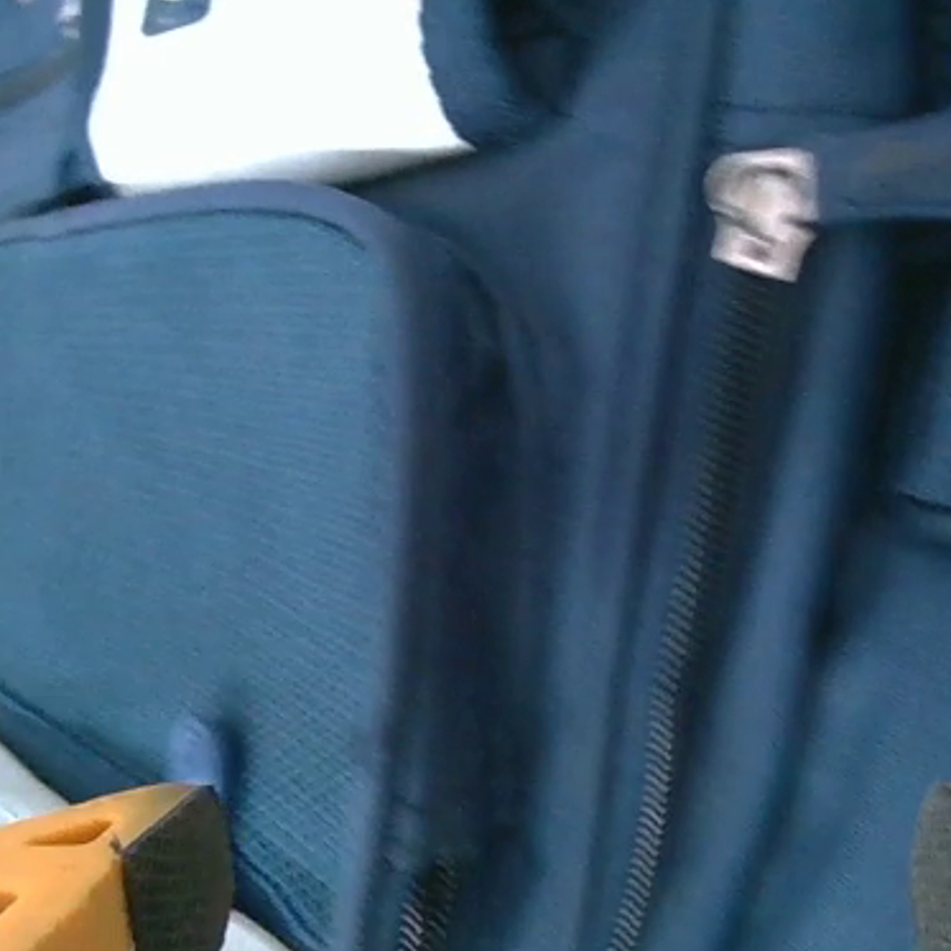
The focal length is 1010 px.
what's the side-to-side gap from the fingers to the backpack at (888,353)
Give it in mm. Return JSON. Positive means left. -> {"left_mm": -38}
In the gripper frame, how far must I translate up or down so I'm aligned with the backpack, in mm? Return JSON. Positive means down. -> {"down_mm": -30}
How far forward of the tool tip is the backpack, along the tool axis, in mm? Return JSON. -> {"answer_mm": 48}
